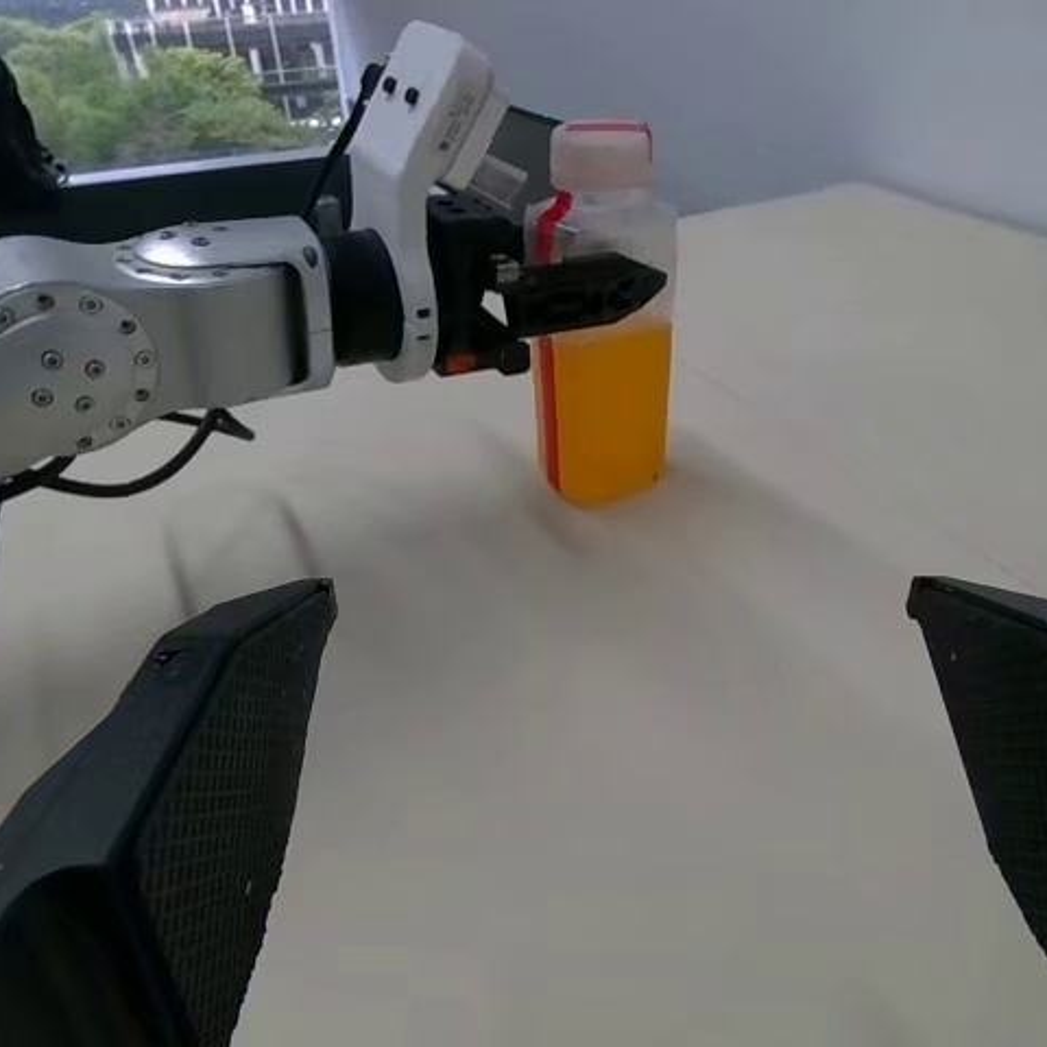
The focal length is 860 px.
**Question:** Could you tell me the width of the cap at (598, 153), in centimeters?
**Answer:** 3.8

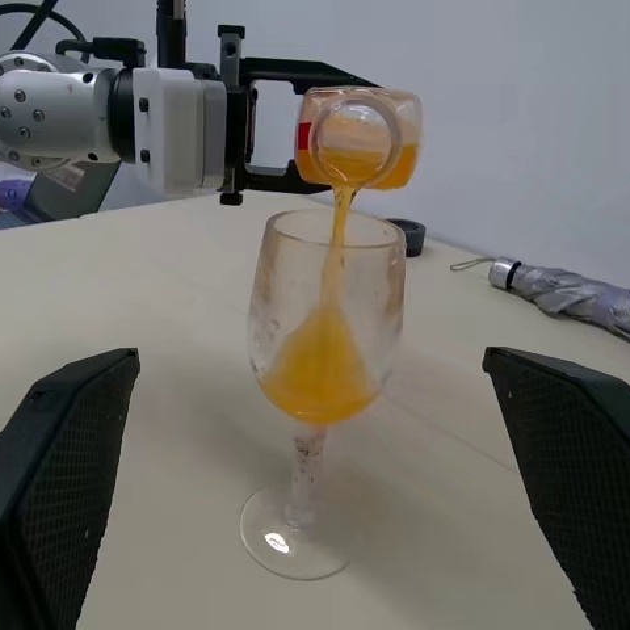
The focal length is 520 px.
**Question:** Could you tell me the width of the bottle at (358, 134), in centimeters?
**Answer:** 5.2

